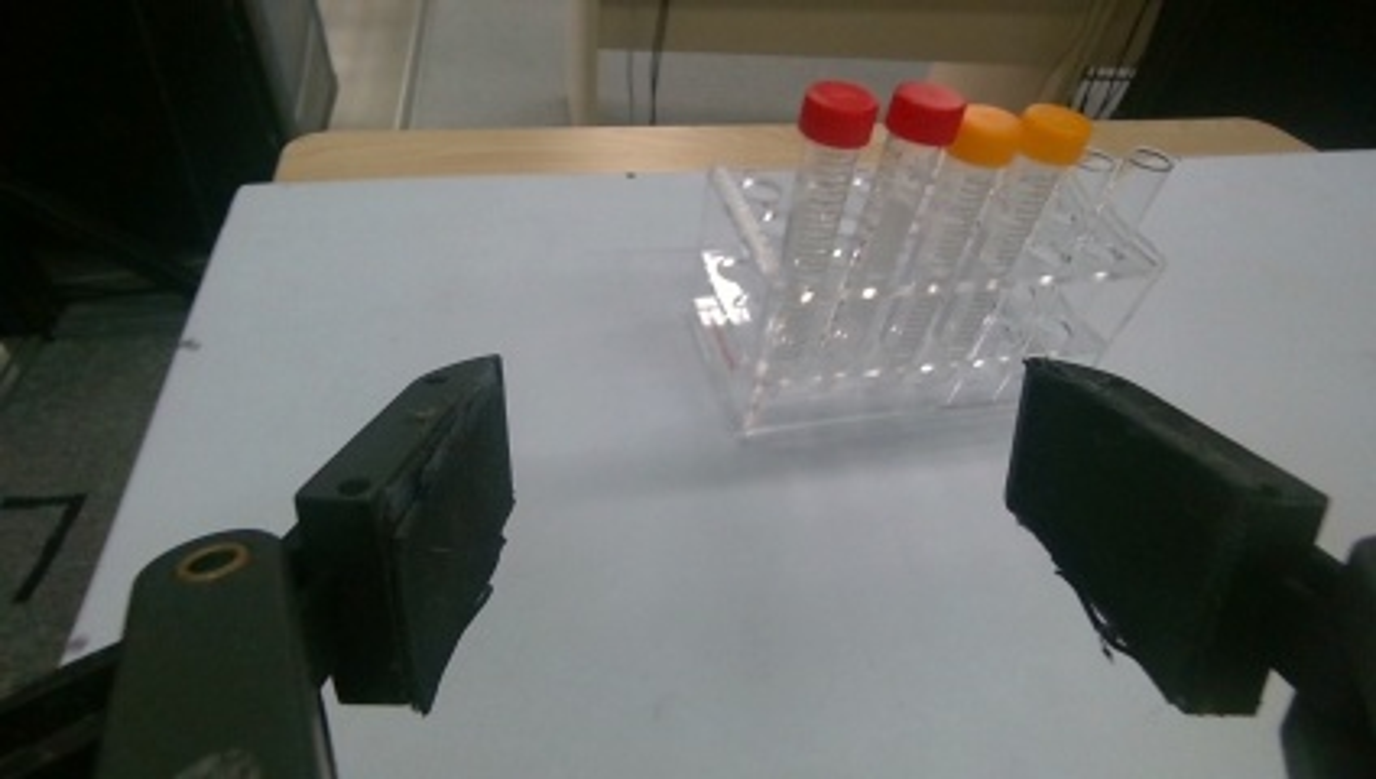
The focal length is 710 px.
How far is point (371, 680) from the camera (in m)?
0.07
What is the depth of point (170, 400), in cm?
25.5
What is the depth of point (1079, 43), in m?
1.61
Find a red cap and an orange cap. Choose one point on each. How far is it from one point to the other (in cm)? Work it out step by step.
Red cap: at (838, 115), depth ~ 18.9 cm
Orange cap: at (981, 147), depth ~ 20.5 cm
Offset in the image plane ~ 4.5 cm
Depth offset = 20.5 - 18.9 = 1.6 cm
Distance = sqrt(offset in the image plane**2 + depth offset**2) = sqrt(4.5**2 + 1.6**2) = 4.8 cm
